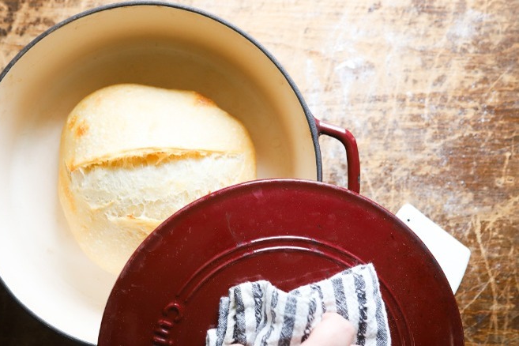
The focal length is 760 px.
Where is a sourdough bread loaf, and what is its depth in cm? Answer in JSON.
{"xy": [142, 163], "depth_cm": 63.8}
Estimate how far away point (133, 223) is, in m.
0.64
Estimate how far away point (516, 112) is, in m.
0.71
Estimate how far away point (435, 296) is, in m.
0.54
